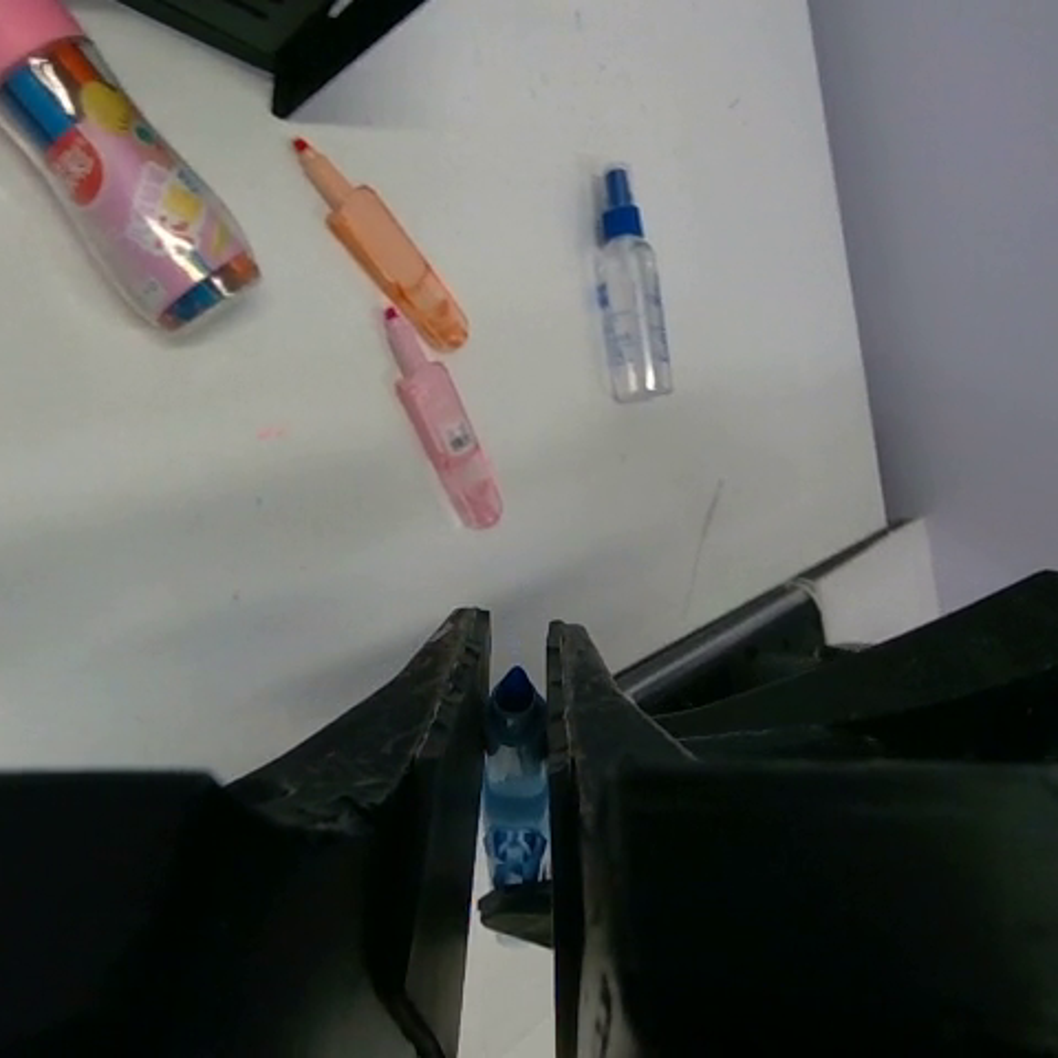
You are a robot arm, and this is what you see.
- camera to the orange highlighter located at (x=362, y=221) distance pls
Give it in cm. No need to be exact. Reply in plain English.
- I'd estimate 38 centimetres.
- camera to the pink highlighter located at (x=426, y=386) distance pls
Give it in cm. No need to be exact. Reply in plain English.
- I'd estimate 41 centimetres.
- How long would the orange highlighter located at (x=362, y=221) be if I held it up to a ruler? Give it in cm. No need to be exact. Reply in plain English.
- Somewhere around 11 centimetres.
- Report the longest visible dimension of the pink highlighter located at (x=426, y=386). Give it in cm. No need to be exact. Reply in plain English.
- Approximately 11 centimetres.
